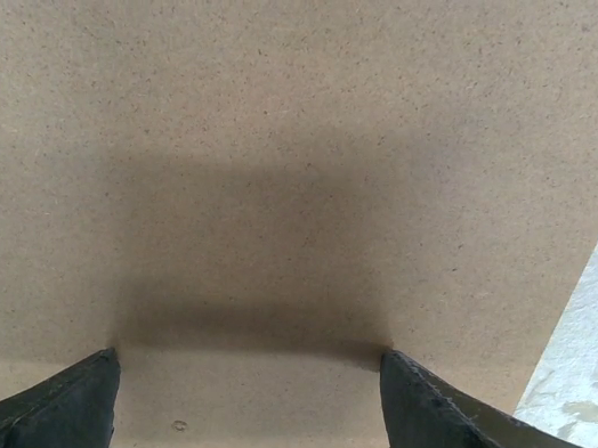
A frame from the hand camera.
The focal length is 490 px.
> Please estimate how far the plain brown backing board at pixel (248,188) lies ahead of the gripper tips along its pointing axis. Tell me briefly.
Estimated 13 mm.
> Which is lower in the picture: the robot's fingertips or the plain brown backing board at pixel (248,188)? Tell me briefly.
In the picture, the robot's fingertips appear lower than the plain brown backing board at pixel (248,188).
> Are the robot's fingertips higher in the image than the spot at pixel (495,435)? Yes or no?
Yes.
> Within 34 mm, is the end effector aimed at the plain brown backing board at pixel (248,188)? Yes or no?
no
